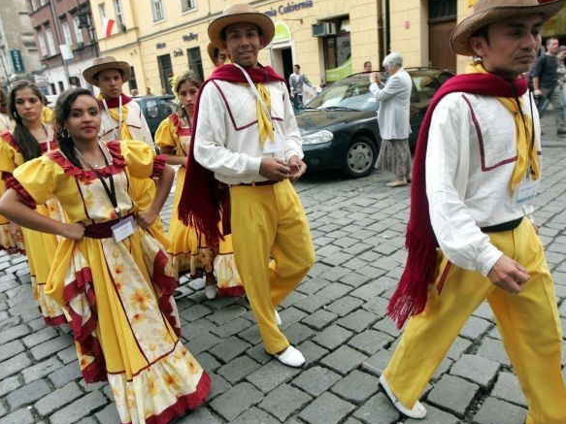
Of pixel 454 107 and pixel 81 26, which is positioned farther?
pixel 81 26

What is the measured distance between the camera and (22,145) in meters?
3.59

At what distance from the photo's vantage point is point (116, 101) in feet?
13.0

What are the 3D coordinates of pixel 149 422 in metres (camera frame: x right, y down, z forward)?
(-0.68, 1.08, 2.36)

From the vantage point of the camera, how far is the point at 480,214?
6.03 feet

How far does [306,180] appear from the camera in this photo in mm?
7854

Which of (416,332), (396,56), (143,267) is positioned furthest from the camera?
(396,56)

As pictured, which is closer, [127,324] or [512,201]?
[512,201]

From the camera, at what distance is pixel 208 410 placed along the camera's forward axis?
2541mm

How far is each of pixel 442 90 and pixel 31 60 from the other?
48.9 metres

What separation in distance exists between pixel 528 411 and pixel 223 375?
1.67 meters

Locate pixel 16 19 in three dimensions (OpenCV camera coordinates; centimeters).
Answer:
(-2361, -1705, 4196)

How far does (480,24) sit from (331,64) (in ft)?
56.2

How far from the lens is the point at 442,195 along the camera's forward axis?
5.64ft

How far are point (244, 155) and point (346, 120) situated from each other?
204 inches

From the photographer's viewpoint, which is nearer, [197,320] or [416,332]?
[416,332]

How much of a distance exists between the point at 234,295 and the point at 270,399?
4.29ft

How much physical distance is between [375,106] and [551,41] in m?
4.07

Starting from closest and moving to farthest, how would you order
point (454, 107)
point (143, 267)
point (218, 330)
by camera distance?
point (454, 107)
point (143, 267)
point (218, 330)

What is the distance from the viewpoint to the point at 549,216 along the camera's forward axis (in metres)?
4.94

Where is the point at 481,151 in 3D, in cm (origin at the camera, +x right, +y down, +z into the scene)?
(76, -23, 178)

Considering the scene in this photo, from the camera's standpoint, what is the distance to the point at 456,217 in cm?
170

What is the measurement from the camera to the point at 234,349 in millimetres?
3122
